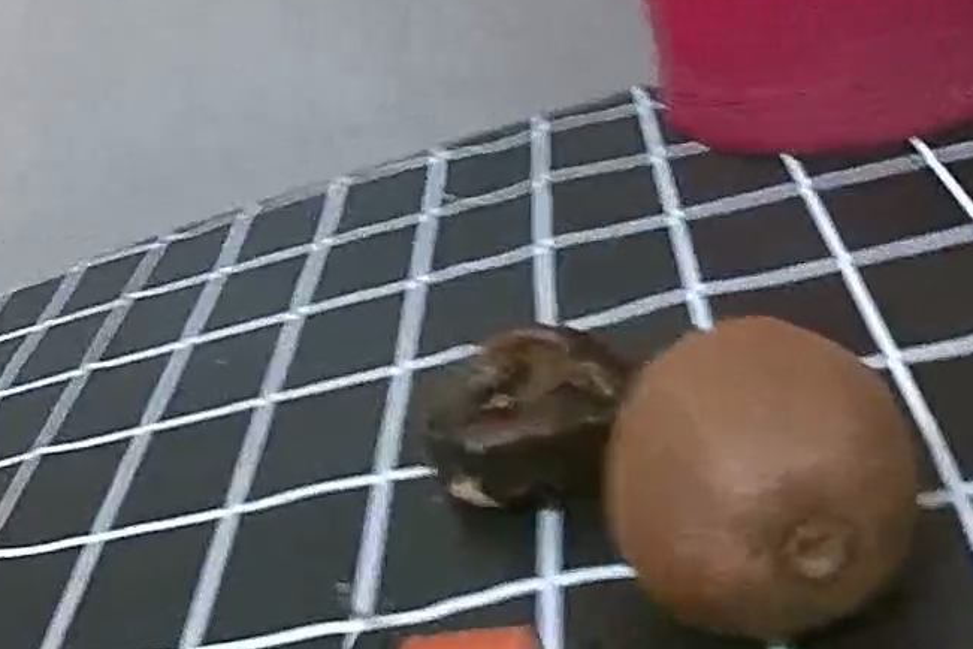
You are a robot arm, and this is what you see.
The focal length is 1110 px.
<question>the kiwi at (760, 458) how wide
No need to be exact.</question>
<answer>approx. 2 inches</answer>
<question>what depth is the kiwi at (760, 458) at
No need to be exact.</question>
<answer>approx. 6 inches</answer>
